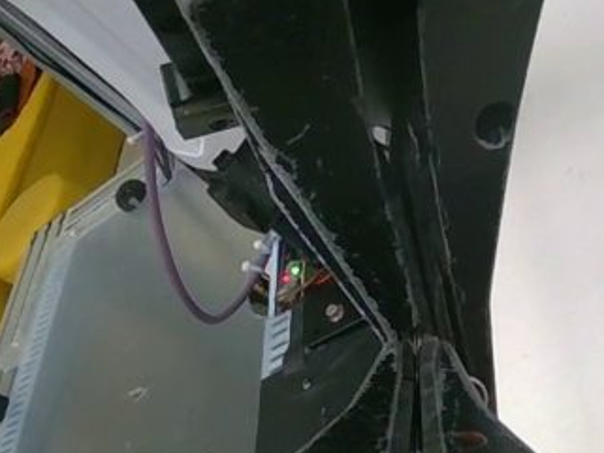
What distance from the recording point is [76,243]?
1.042 m

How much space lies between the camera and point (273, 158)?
132mm

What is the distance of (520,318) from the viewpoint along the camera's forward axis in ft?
1.585

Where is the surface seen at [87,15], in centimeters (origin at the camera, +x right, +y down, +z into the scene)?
(-12.1, -12.1, 49.7)

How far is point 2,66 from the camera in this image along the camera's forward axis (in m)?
3.526

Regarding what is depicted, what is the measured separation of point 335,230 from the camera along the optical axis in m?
0.141

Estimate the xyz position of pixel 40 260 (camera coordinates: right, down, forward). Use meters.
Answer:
(-0.325, 0.045, 1.092)

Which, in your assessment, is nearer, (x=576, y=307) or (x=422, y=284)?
(x=422, y=284)

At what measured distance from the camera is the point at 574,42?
60.1 cm

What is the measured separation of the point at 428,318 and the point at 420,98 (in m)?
0.044

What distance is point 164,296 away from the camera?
0.813 metres

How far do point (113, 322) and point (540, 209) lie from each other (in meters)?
0.490

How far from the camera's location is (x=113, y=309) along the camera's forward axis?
0.873 meters

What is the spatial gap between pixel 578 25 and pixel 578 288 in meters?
0.246

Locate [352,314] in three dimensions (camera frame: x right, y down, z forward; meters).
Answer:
(0.039, 0.065, 0.590)

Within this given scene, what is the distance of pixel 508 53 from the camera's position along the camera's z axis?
0.122 metres

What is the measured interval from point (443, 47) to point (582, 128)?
1.500 ft

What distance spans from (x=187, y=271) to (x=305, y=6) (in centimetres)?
71.0

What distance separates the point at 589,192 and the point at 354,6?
423 millimetres
